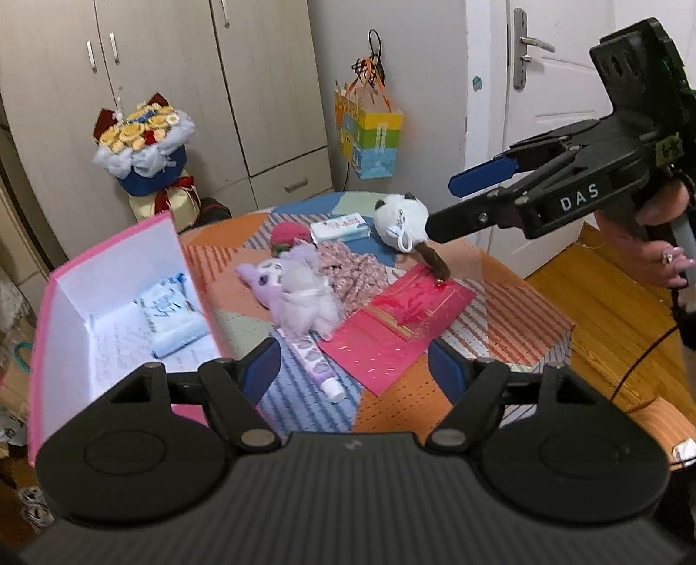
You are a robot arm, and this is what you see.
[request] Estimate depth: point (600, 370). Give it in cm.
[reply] 88.3
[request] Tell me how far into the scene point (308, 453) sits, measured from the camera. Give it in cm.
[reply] 5.4
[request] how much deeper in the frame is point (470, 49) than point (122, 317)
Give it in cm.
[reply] 17.5
